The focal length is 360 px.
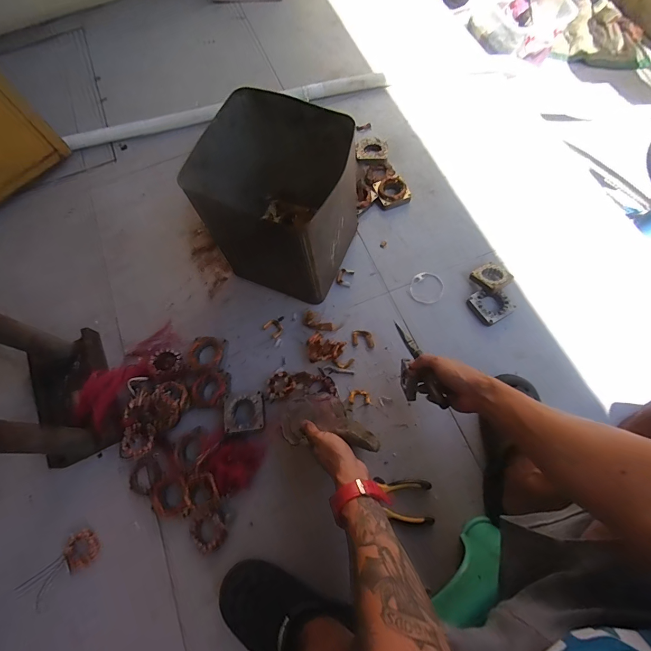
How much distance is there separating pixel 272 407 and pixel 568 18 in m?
1.574

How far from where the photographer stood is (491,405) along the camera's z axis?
47.9cm

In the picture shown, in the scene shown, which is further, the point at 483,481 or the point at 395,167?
the point at 395,167

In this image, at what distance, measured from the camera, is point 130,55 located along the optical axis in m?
1.138

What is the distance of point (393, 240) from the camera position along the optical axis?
0.869 m

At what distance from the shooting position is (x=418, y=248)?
85.9cm

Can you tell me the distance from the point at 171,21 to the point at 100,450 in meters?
1.328

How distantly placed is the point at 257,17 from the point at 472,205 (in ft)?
3.079

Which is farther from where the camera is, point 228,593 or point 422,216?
point 422,216

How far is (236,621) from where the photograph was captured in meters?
0.578

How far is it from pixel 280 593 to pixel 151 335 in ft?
1.846

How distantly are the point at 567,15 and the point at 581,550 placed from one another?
1603 millimetres

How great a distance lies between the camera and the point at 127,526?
0.681 metres

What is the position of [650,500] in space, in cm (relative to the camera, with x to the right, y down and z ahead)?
(27.0, 14.5, 29.9)

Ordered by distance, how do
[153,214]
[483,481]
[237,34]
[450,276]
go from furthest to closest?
1. [237,34]
2. [153,214]
3. [450,276]
4. [483,481]

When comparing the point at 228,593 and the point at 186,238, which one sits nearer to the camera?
the point at 228,593

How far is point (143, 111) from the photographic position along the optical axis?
1.060m

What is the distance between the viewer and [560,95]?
46.53 inches

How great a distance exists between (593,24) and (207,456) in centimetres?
200.5

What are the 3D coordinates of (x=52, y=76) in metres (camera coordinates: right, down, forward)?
(-0.814, -0.740, 1.075)

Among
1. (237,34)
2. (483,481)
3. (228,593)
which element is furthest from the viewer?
(237,34)

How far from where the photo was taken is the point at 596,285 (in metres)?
1.008

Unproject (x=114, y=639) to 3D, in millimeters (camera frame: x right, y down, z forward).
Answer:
(-384, 572, 659)
